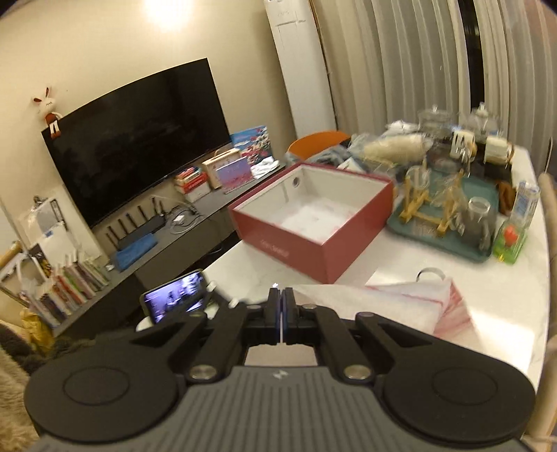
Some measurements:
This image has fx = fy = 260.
(1) ok so pixel (312, 329) and pixel (215, 64), which one is further away from the camera in this shot
Solution: Pixel (215, 64), it's more distant.
(2) Locate a red box and estimate the distance from the camera (centimeters). It may not be in the frame, in which case answer NOT_FOUND.
Solution: (313, 216), 62 centimeters
